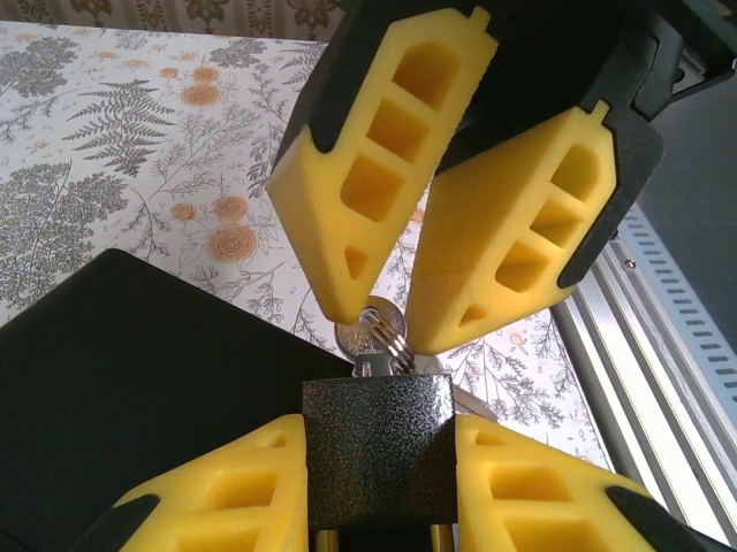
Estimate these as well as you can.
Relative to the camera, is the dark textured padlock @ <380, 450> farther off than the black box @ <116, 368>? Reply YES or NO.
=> NO
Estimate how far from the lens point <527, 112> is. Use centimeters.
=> 10.7
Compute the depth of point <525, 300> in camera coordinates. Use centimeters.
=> 10.2
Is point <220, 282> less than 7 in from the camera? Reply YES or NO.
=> NO
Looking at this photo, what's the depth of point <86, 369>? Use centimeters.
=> 11.2
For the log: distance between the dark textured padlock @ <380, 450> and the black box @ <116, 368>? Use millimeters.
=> 73
